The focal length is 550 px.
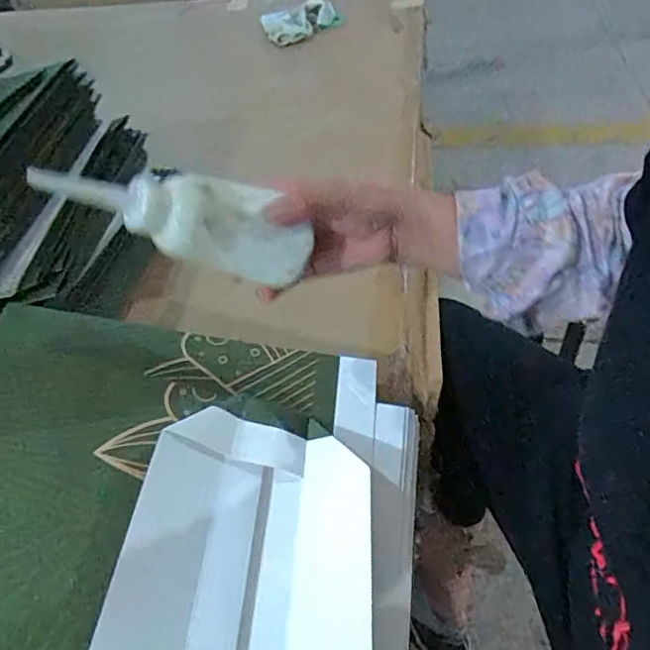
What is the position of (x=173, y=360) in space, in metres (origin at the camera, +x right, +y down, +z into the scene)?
(-0.126, 0.029, 0.460)

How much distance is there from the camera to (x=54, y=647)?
1.011ft

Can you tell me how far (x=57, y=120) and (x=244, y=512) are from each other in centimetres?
49.2

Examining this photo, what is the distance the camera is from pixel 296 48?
1.161 m

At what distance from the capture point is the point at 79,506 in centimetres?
35.4

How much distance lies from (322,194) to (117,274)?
0.329 meters

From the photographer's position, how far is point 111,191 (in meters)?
0.303

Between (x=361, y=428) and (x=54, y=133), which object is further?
(x=54, y=133)

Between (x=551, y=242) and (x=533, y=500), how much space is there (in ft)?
0.736

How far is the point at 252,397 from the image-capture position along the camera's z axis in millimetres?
449

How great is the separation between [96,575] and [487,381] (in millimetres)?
362

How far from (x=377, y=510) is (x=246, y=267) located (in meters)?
0.200

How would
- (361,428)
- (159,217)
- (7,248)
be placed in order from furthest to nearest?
(7,248) > (361,428) > (159,217)

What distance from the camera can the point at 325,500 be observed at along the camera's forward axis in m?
0.398

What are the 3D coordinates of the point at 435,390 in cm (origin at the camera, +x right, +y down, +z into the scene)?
(10.7, 6.4, 53.3)

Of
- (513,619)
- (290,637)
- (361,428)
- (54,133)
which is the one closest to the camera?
(290,637)

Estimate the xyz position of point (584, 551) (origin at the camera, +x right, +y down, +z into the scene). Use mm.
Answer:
(198, 173, 422)

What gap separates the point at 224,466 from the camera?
1.271 feet

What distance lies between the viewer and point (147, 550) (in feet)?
1.084

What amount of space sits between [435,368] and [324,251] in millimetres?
205

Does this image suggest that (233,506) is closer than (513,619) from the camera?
Yes

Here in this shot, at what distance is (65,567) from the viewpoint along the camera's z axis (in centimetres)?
33.4

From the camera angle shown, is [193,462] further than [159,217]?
Yes
